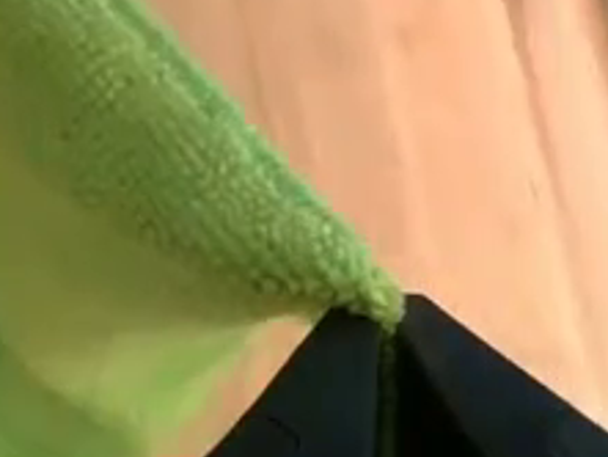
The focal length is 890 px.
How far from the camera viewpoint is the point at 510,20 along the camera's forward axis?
1.579 feet

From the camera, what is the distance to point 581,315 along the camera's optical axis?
1.454 feet

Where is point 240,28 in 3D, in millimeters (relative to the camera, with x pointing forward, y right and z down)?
(395, -28, -89)

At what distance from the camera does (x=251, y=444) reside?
6.9 cm

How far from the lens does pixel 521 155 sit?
45.6cm

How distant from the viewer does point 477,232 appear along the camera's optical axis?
0.426 m

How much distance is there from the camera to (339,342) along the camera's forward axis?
0.091m

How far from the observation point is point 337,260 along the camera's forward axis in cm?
10.5

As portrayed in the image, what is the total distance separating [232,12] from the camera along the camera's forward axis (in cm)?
39.5

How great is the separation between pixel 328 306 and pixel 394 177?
0.312 metres

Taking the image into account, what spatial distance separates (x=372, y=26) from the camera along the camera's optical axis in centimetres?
43.2

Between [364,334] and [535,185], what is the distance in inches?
14.87

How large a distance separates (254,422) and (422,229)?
34.3 cm

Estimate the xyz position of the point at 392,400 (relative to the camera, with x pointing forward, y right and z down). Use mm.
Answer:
(91, 9, 17)

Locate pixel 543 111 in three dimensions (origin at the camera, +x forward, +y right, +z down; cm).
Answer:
(47.4, 12.7, -6.3)
